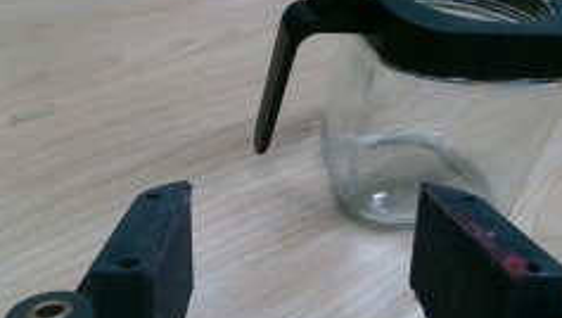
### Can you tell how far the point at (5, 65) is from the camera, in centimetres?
The camera is 27.7 cm from the point at (5, 65).

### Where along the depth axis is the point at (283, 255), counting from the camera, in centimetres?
Looks like 18.6 cm.

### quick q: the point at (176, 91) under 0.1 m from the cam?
no

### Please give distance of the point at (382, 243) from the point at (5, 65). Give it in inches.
Close to 8.7 in.

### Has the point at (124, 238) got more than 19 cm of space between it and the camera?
no

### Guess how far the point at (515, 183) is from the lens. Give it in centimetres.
About 19.6 cm.

